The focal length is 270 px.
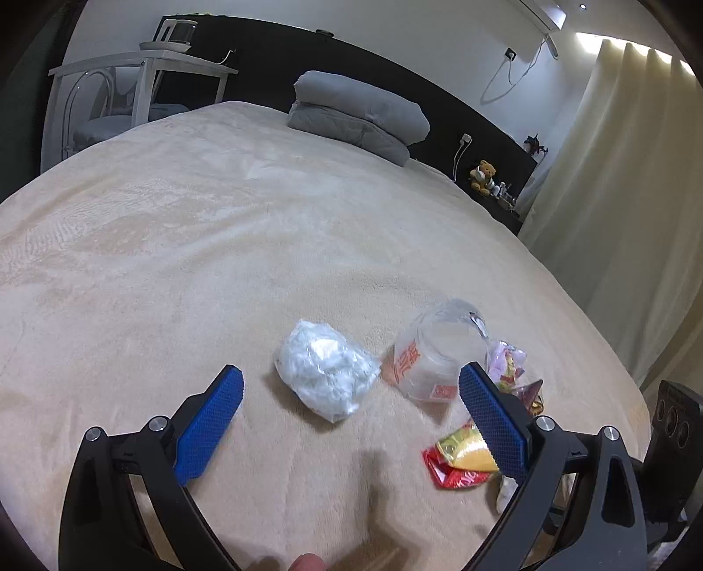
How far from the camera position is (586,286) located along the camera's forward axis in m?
1.14

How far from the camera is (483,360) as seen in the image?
0.16 m

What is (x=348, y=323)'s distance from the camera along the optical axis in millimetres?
222

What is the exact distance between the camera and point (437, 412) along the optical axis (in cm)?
19.3

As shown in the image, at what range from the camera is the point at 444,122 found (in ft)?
5.00

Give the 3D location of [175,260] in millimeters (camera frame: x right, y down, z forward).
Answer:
(-145, -27, 187)

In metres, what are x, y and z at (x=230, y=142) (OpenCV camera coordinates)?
(-0.285, -0.351, 0.515)

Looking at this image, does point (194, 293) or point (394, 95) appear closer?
point (194, 293)

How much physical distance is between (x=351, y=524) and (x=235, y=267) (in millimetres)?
203

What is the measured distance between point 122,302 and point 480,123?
2.17 m

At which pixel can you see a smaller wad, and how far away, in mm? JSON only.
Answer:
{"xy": [325, 369], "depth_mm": 142}

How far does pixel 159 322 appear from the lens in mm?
143

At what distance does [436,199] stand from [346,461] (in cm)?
86.5

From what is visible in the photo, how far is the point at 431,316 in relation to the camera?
0.18m

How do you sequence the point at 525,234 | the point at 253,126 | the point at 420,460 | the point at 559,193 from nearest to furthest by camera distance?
the point at 420,460, the point at 253,126, the point at 559,193, the point at 525,234

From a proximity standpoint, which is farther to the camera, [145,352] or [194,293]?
[194,293]

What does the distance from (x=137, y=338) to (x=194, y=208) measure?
179mm

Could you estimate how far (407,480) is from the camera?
138 millimetres

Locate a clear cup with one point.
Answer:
(433,356)
